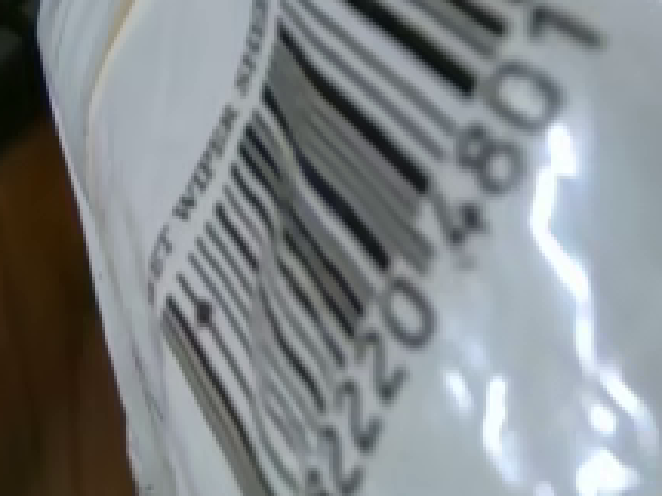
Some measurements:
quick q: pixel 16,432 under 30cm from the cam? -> nope
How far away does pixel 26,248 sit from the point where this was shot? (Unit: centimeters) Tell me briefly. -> From where the picture was taken, pixel 26,248 is about 46.3cm away.
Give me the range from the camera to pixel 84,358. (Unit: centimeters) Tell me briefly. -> The distance between the lens and pixel 84,358 is 41.0cm.
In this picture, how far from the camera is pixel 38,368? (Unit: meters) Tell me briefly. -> From the lens, pixel 38,368 is about 0.423m away.
